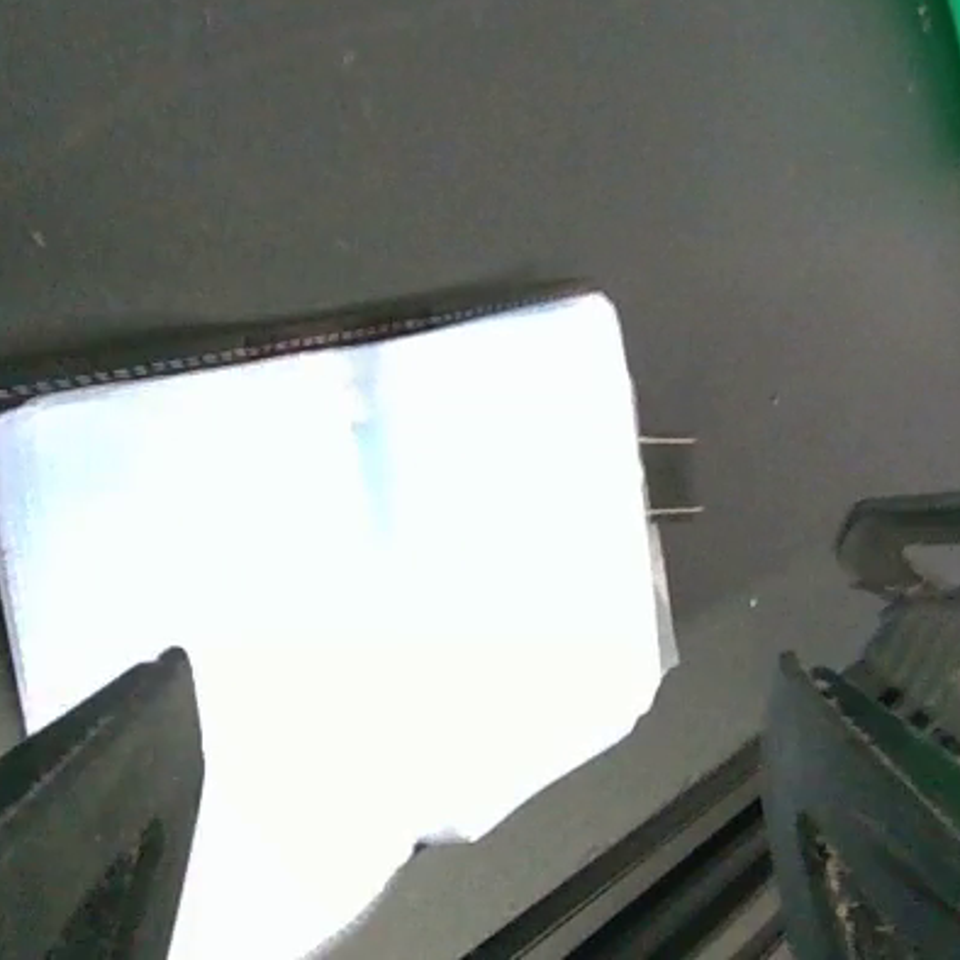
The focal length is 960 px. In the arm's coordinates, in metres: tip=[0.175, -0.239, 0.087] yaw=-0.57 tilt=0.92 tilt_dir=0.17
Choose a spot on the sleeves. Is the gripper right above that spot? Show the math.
Sleeves: pixel (425, 425)
Going straight down, the gripper lands at: (165, 636)
Error right in the image ≈ 0.048 m
Error up in the image ≈ 0.034 m
Image right, in the arm's axes = (cos(yaw), sin(yaw)) = (cos(-0.57), sin(-0.57)) = (0.842, -0.540)
Image up, in the arm's axes = (-sin(yaw), cos(yaw)) = (0.540, 0.842)
Move = error right * image right + error up * image up = 0.048 * (0.842, -0.540) + 0.034 * (0.540, 0.842) = (0.059, 0.003) m
Target = tip + move = (0.175, -0.239) + (0.059, 0.003) = (0.234, -0.236) m
Distance to move = sqrt(0.059^2 + 0.003^2) = 0.059 m
Lined up (within 0.02 m)? 0.059 >= 0.02, so no
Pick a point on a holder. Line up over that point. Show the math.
Holder: pixel (305, 522)
Going straight down, the gripper lands at: (165, 636)
Error right in the image ≈ 0.024 m
Error up in the image ≈ 0.016 m
Image right, in the arm's axes = (cos(yaw), sin(yaw)) = (cos(-0.57), sin(-0.57)) = (0.842, -0.540)
Image up, in the arm's axes = (-sin(yaw), cos(yaw)) = (0.540, 0.842)
Move = error right * image right + error up * image up = 0.024 * (0.842, -0.540) + 0.016 * (0.540, 0.842) = (0.029, 0.001) m
Target = tip + move = (0.175, -0.239) + (0.029, 0.001) = (0.204, -0.238) m
Distance to move = sqrt(0.029^2 + 0.001^2) = 0.029 m
Lined up already (within 0.02 m)? 0.029 >= 0.02, so no
